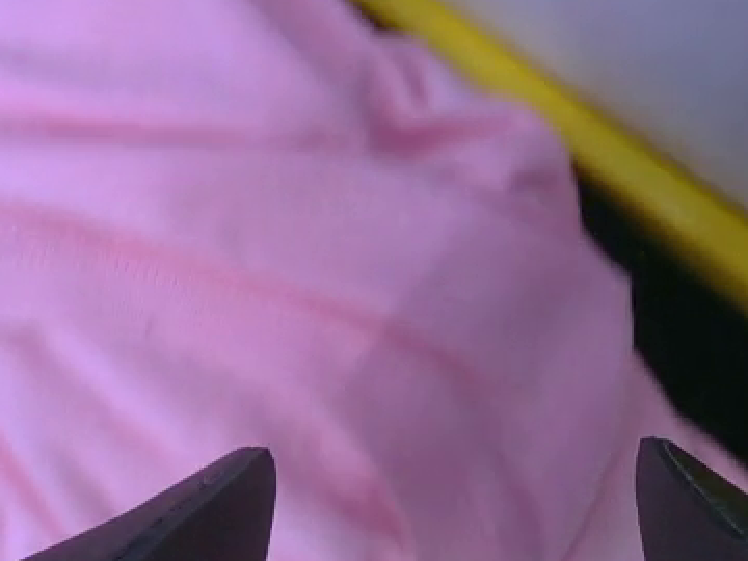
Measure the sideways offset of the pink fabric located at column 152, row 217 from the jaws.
left: 3 in
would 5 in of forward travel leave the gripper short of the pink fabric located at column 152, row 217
no
